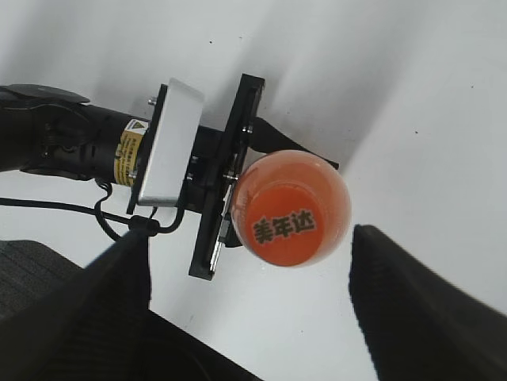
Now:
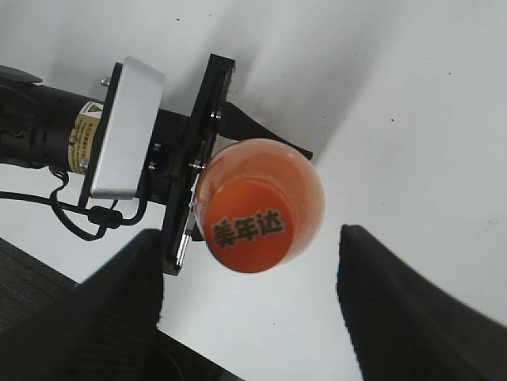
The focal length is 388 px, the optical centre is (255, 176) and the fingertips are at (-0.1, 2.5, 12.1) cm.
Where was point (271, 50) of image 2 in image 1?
[297, 68]
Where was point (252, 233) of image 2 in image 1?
[287, 230]
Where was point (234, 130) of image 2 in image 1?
[264, 143]
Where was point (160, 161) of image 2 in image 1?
[197, 172]
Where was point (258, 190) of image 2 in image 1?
[292, 193]
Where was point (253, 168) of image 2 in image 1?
[286, 175]
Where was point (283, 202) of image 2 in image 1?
[314, 203]
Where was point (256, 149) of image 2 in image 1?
[287, 159]
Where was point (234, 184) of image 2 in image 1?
[270, 189]
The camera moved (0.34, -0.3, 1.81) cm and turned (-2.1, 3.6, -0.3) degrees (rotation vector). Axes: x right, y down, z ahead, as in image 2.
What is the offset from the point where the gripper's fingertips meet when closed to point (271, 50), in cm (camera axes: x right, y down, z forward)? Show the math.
In image 1: (297, 68)
Lens distortion: small
With the camera's turn undone = (297, 68) rotated by (2.1, -3.6, 0.3) degrees = (273, 53)
Shift in y = 53 - 50 = 3 px, too small to triangulate
Depth ~ 34.9 cm
Right of the camera = (x - centre x) * depth / focal length = (271 - 255) * 34.9 / 388 = 1.4 cm
Down from the camera = (y - centre y) * depth / focal length = (50 - 176) * 34.9 / 388 = -11.3 cm
From the fingertips = (right, down, depth) - fingertips = (1.4, -11.3, 34.9) - (-0.1, 2.5, 12.1) = (1.5, -13.8, 22.8) cm
Between the fingers? no
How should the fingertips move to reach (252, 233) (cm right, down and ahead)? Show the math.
In image 1: (287, 230)
Lens distortion: small
With the camera's turn undone = (287, 230) rotated by (2.1, -3.6, 0.3) degrees = (262, 216)
Shift in y = 216 - 233 = -17 px
Pixels from centre = 216 - 176 = 40 px
Depth = (focal length * move down - pixels from centre * move ahead) / shift = (388 * (-0.3) - 40 * 1.81) / (-17) = (-116.4 - 72.4) / (-17) = -188.8 / (-17) = 11.1 cm
Right of the camera = (x - centre x) * depth / focal length = (252 - 255) * 11.1 / 388 = -0.1 cm
Down from the camera = (y - centre y) * depth / focal length = (233 - 176) * 11.1 / 388 = 1.6 cm
From the fingertips = (right, down, depth) - fingertips = (-0.1, 1.6, 11.1) - (-0.1, 2.5, 12.1) = (0.0, -0.9, -1.0) cm
Between the fingers? maybe
